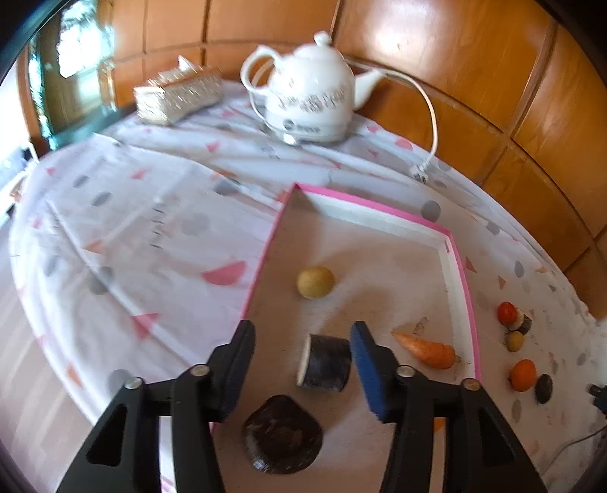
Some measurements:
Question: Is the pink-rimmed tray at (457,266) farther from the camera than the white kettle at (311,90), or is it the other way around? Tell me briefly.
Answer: The white kettle is more distant.

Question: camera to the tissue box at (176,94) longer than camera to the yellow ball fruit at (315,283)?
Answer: yes

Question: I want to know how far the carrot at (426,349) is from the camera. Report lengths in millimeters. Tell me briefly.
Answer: The carrot at (426,349) sits about 158 mm away.

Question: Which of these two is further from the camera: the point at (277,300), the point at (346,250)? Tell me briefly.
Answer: The point at (346,250).

